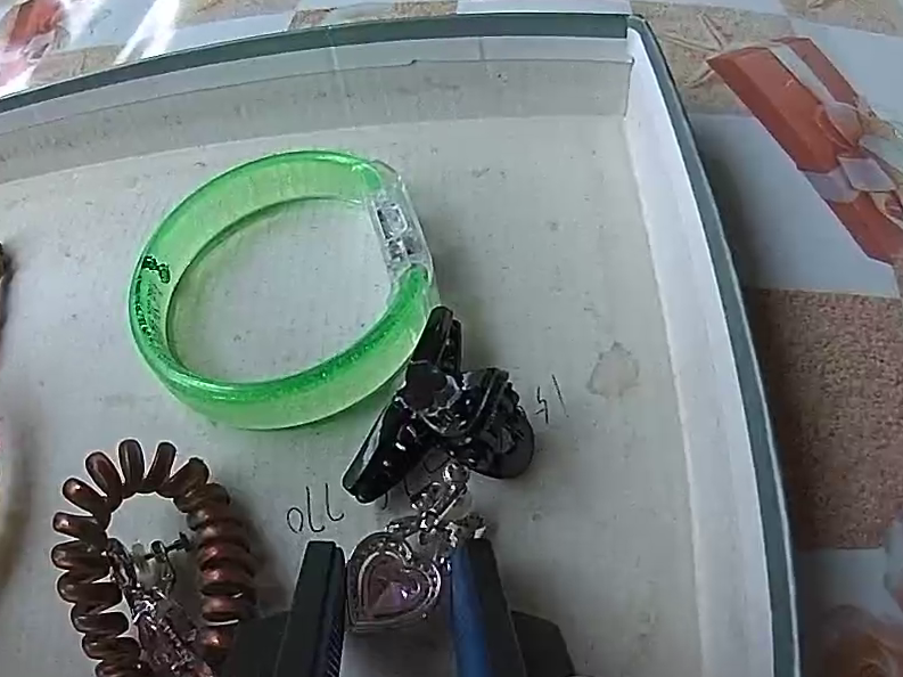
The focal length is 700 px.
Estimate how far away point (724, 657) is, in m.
0.109
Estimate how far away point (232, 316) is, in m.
0.169
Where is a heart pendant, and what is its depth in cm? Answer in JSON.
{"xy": [395, 585], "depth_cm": 12.7}
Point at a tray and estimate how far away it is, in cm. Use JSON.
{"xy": [540, 147], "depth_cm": 18.3}
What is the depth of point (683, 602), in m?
0.122
